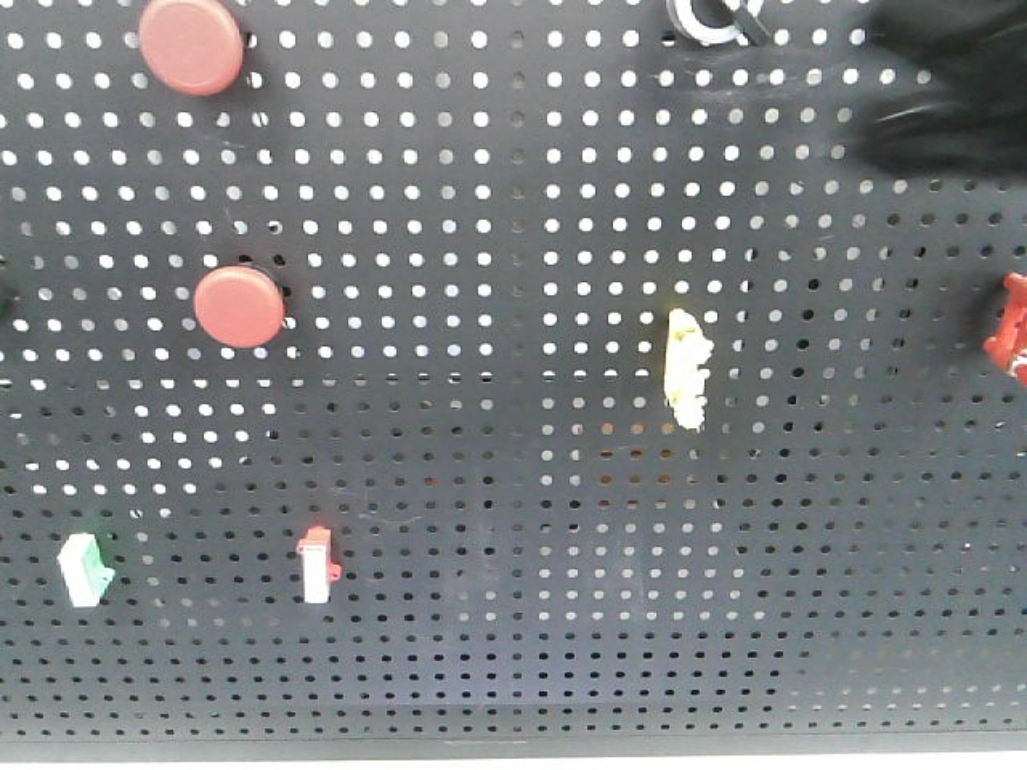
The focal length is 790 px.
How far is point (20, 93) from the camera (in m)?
0.332
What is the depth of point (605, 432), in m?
0.414
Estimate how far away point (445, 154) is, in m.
0.348
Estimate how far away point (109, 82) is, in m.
0.333
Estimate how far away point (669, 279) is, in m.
0.375
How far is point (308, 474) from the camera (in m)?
0.419
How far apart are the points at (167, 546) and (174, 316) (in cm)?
13.9
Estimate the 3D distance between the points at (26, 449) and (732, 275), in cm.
36.9
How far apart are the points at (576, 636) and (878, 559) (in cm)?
18.0
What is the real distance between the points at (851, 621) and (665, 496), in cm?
15.1
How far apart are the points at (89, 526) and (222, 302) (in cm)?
17.5
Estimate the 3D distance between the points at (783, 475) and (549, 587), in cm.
14.6
